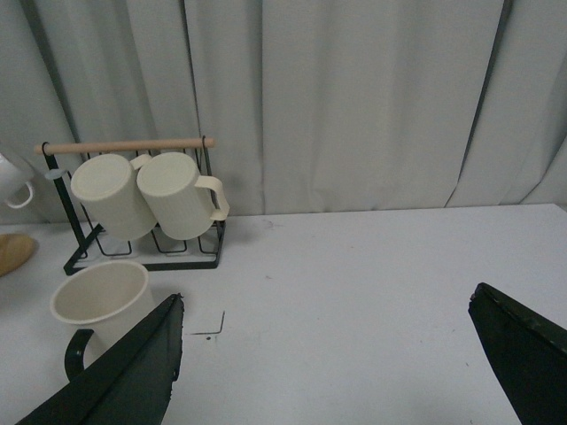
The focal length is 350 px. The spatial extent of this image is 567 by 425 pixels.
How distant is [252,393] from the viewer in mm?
354

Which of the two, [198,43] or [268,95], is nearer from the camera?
[198,43]

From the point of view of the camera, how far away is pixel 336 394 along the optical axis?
35.1cm

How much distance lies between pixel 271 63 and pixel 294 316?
337 millimetres

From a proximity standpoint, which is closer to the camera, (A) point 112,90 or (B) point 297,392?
(B) point 297,392

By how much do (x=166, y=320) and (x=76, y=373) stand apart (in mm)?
289

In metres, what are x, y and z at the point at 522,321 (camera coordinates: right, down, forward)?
(0.055, 0.024, 0.080)

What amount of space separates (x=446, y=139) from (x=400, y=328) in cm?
31.2

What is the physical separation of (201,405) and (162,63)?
42.3cm

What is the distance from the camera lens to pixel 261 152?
0.56 m

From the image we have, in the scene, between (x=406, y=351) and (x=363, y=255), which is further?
(x=363, y=255)

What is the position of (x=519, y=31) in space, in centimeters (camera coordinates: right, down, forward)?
(31.2, -24.6, 46.3)

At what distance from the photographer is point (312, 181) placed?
60.4 centimetres

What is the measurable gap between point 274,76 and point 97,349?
393 millimetres

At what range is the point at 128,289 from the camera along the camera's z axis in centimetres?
41.3

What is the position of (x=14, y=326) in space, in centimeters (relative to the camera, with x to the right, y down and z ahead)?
(-33.8, 13.8, 43.8)

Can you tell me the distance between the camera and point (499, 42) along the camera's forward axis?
0.48 m

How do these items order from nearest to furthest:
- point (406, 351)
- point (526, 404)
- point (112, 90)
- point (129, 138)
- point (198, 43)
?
point (526, 404) < point (406, 351) < point (198, 43) < point (112, 90) < point (129, 138)

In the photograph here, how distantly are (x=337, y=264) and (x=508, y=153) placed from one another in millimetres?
341

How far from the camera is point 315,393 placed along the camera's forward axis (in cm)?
35.2

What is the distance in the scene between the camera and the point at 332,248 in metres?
0.56

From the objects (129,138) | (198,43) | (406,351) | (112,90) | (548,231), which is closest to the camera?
(406,351)

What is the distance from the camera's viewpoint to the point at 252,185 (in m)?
0.61
